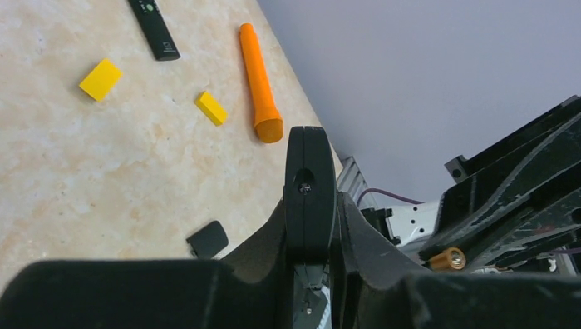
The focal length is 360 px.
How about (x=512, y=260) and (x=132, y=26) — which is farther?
(x=132, y=26)

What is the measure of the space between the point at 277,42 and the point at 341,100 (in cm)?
20.3

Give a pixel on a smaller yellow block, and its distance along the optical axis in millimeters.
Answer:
(210, 108), 537 millimeters

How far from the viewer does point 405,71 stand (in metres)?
0.775

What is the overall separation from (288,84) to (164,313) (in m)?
0.766

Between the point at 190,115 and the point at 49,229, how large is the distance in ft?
0.768

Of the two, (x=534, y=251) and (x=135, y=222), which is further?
(x=135, y=222)

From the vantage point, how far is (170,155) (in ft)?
1.539

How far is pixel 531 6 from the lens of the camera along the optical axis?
629mm

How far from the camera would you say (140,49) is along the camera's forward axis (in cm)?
47.8

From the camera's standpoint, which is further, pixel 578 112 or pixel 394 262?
pixel 578 112

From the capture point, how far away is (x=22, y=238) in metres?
0.319

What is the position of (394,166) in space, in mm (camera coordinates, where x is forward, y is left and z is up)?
(887, -262, -6)

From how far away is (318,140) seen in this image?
0.324ft

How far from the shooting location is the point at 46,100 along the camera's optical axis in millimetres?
367

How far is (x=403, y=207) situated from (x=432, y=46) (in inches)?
14.75

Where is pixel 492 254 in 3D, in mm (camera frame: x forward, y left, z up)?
(171, -100, -44)

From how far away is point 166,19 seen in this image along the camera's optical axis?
53.5 cm
